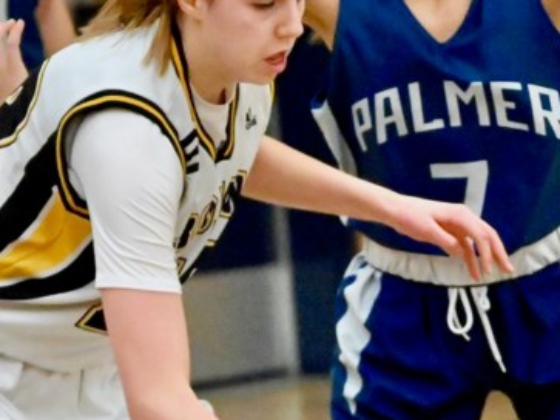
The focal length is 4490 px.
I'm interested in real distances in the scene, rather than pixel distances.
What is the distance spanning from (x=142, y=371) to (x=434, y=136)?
5.98 feet

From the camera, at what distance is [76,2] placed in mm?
22029

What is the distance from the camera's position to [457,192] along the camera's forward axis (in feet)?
24.7

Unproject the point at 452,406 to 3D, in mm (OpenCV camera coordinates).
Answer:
(292, 332, 7579)

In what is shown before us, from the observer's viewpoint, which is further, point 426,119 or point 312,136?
point 312,136

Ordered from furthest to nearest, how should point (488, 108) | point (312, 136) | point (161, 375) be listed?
point (312, 136) → point (488, 108) → point (161, 375)

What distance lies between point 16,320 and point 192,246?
30cm

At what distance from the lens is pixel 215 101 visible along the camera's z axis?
6254 mm

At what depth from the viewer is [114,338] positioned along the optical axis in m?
5.84

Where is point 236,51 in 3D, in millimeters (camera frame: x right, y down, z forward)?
(-58, -212, 6026)

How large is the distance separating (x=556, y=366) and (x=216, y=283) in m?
14.6

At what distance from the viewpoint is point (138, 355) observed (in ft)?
19.1

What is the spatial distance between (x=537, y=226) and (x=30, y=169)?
1524 millimetres

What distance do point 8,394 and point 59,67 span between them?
1.69 ft

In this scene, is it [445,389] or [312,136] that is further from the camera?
[312,136]

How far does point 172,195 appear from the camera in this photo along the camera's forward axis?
5973 millimetres

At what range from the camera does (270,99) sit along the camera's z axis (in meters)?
6.80

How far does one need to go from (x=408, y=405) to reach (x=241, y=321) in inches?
592

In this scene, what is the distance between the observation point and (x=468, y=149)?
24.6 feet

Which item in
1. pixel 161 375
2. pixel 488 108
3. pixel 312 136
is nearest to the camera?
pixel 161 375

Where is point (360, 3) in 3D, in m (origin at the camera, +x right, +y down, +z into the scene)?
(0.14, -0.35, 7.74)

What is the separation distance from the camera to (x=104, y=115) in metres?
6.00

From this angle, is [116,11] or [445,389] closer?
[116,11]
